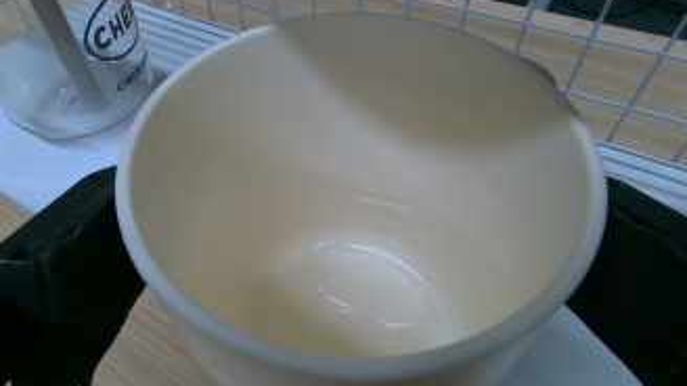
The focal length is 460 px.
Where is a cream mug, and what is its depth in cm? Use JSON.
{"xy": [361, 183], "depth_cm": 13.8}
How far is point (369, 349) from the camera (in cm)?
11.9
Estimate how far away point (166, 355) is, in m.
0.163
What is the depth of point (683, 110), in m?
0.231
